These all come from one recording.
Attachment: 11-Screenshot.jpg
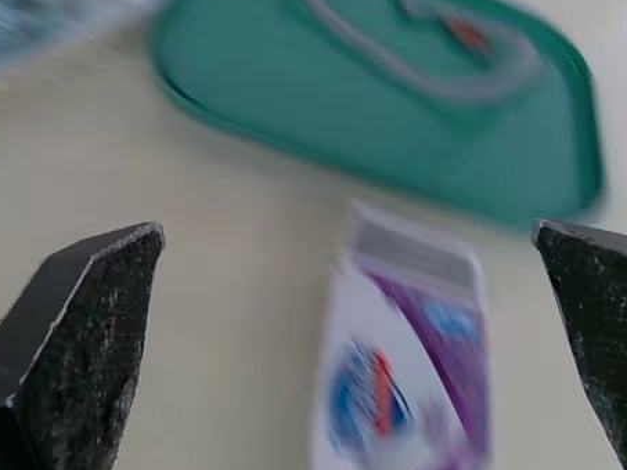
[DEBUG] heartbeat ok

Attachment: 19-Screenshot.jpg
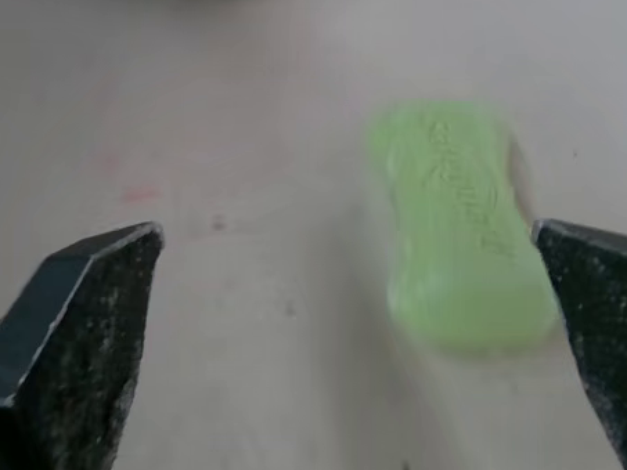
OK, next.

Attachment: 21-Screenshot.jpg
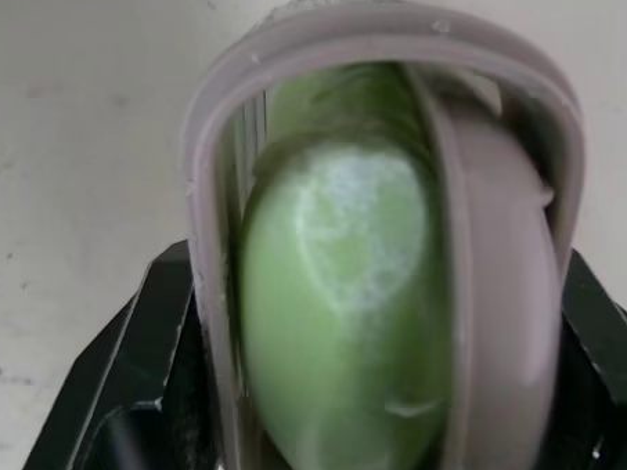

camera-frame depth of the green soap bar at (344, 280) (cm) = 5.5
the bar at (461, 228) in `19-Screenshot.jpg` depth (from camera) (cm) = 15.9
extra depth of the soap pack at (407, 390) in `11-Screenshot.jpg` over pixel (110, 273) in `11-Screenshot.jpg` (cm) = 10.3
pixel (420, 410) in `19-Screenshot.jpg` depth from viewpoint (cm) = 14.2
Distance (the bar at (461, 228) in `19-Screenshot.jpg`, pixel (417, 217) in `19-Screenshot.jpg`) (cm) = 1.4
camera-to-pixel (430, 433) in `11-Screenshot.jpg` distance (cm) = 17.4
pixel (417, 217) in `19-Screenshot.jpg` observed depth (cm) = 16.5
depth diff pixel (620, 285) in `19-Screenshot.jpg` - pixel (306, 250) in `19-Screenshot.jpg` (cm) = -8.9
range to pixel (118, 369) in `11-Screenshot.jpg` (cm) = 7.9
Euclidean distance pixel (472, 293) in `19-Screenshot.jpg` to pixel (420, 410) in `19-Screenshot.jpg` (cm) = 3.4
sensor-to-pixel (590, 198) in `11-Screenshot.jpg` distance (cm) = 30.9
